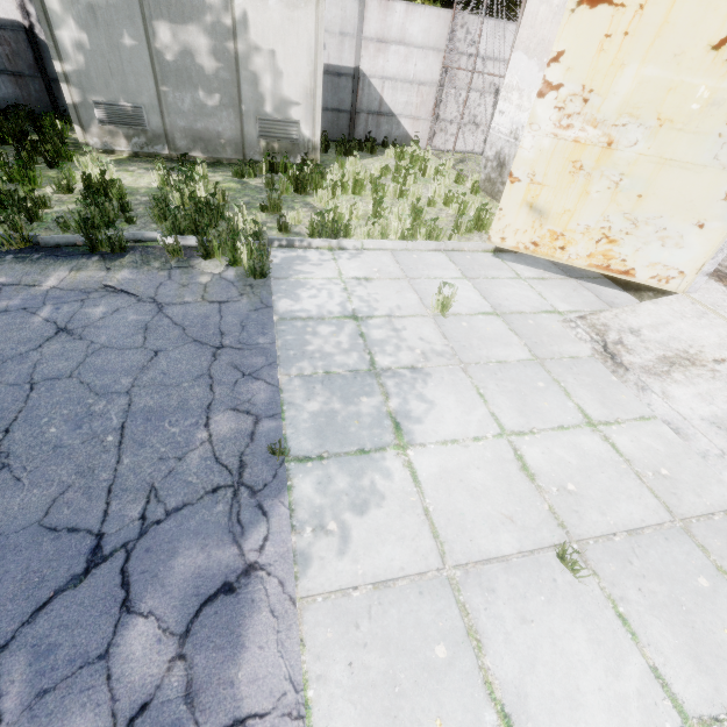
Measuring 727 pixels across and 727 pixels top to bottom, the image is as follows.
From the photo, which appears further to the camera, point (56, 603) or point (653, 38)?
point (653, 38)

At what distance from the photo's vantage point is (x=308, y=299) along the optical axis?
4.83 metres

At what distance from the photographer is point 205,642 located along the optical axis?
2.03 metres

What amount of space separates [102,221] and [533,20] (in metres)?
9.34

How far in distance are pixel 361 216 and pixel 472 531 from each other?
606 centimetres

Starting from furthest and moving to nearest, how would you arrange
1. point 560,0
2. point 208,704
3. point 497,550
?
point 560,0 → point 497,550 → point 208,704

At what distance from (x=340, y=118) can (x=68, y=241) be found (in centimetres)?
1034

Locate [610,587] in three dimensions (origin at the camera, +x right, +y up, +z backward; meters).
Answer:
(1.66, -1.51, -2.50)

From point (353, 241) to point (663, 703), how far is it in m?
5.88

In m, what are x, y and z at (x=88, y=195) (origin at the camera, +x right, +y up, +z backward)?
(-4.17, 2.54, -5.64)

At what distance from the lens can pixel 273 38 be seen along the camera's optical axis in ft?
26.2

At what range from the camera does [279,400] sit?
11.3 ft

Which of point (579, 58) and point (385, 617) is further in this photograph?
point (579, 58)

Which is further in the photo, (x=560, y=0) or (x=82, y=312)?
(x=560, y=0)

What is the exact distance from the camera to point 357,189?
8.31 meters

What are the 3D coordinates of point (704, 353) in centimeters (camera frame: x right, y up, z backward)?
(410, 13, -448)

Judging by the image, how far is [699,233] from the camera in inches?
191

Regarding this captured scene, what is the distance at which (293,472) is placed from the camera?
289cm

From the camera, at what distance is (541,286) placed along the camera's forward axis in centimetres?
595

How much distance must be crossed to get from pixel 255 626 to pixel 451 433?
2086 mm

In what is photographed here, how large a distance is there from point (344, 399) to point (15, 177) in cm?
738

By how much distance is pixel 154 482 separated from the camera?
2.69 meters

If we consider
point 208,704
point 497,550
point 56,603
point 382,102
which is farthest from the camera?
point 382,102
